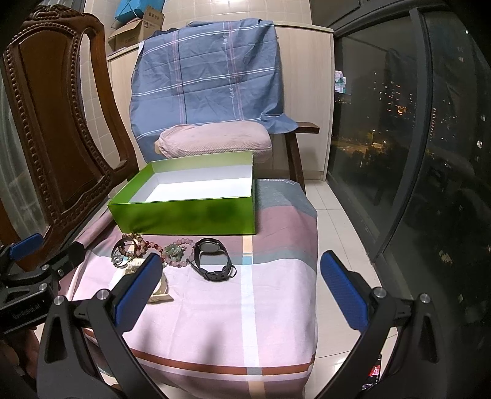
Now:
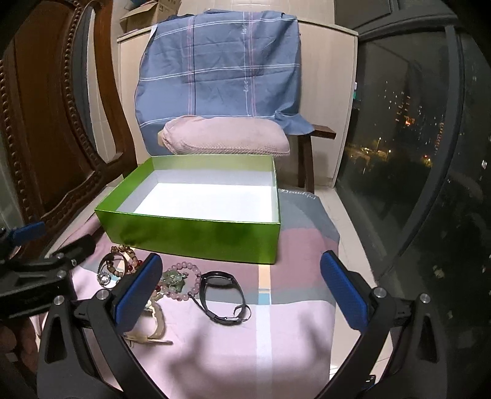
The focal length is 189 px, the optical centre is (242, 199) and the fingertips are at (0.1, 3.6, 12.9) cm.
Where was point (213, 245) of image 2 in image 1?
[205, 223]
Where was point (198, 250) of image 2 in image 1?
[194, 228]
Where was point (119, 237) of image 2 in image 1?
[129, 227]
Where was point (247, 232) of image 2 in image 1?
[231, 208]
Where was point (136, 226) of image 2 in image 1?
[143, 216]
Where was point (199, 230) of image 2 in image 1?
[194, 212]
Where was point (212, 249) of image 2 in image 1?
[205, 226]
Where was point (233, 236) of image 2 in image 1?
[219, 211]
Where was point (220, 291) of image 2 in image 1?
[212, 257]
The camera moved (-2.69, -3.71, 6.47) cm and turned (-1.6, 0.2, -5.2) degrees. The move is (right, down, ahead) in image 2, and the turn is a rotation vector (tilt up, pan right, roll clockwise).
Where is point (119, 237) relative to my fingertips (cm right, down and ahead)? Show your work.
Match in image 1: (129, 227)
Lens distortion: too large to triangulate
Depth ≈ 25.0 cm
Right of the camera ≈ -19.6 cm
Down from the camera ≈ 6.0 cm
From the fingertips = (right, down, depth) - fingertips = (-19.6, 6.0, 25.0) - (0.1, 3.6, 12.9) = (-19.7, 2.4, 12.1) cm
Between the fingers? no
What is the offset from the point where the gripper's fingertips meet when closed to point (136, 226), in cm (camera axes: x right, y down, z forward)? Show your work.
Match in image 1: (143, 216)
Lens distortion: too large to triangulate
Depth ≈ 22.8 cm
Right of the camera ≈ -14.5 cm
Down from the camera ≈ 3.6 cm
From the fingertips = (right, down, depth) - fingertips = (-14.5, 3.6, 22.8) - (0.1, 3.6, 12.9) = (-14.6, 0.0, 9.9) cm
Between the fingers? no
